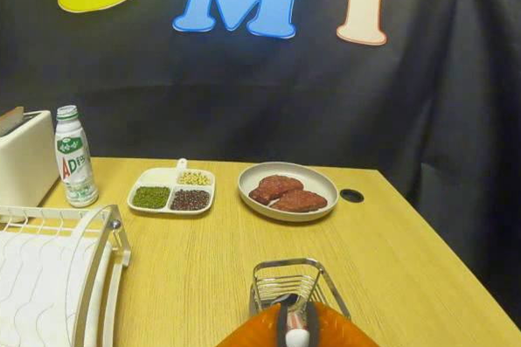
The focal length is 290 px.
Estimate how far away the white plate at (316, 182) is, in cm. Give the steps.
Real size ~ 20.5 cm
Edges: (238, 182), (336, 201)
Size in pixels = sqrt((336 - 238)**2 + (201 - 182)**2) = 100 px
Distance = focal length * real size / size in pixels = 290 * 20.5 / 100 = 59.5 cm
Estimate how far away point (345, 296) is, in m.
0.359
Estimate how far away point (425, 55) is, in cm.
79.2
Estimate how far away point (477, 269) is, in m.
0.811
